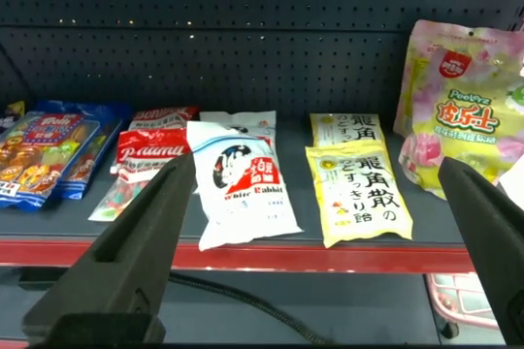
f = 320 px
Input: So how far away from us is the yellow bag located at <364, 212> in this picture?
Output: Somewhere near 42 cm.
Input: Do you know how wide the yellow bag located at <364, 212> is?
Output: Somewhere near 11 cm.
